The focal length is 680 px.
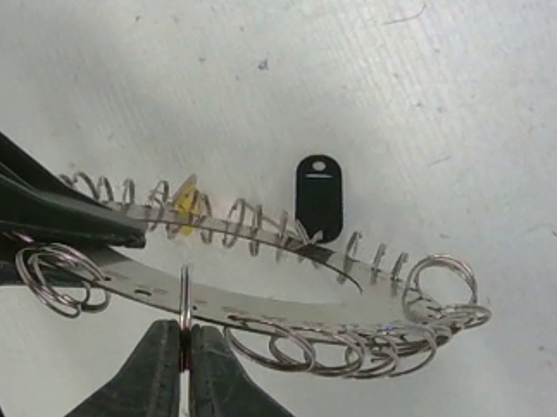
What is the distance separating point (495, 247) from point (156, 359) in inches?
9.99

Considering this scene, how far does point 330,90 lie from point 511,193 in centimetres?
9.7

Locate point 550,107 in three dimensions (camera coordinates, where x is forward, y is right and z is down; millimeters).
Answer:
(324, 122, -45)

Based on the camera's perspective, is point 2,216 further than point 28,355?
No

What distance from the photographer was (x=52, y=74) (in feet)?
1.157

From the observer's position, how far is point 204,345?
12.1 cm

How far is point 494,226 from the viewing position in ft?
1.093

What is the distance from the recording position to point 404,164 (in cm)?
33.5

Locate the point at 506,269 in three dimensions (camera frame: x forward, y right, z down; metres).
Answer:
(0.335, 0.107, 0.030)

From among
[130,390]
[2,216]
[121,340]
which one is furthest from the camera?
[121,340]

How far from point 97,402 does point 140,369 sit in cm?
1.5

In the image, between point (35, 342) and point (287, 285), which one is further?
point (35, 342)

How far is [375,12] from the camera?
32.9cm

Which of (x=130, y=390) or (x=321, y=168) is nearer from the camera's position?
(x=130, y=390)

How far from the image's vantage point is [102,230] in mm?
194

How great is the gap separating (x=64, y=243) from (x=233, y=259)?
0.169m

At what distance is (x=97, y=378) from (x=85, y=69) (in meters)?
0.169

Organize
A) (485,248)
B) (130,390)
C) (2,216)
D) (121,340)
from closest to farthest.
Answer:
(130,390)
(2,216)
(485,248)
(121,340)

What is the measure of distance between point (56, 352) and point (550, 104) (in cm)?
28.3

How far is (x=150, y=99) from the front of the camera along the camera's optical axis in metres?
0.347

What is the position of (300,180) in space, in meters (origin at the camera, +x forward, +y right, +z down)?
(0.337, 0.010, -0.014)

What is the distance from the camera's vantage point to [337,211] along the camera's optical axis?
0.338 metres

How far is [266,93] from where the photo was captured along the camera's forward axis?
0.340 metres
